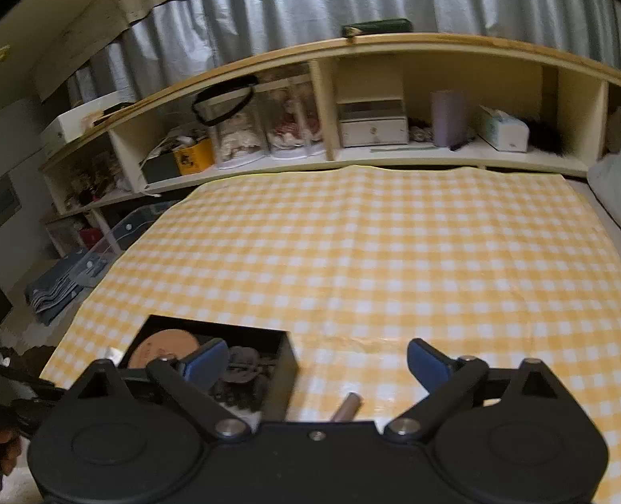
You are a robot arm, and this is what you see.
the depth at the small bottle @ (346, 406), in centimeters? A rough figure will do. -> 27
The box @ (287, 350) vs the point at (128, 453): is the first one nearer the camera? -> no
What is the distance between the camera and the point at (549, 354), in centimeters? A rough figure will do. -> 25
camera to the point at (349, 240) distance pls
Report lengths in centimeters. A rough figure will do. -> 48
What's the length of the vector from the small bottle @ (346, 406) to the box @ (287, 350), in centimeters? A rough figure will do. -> 8
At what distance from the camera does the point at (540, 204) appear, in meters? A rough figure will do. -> 0.45
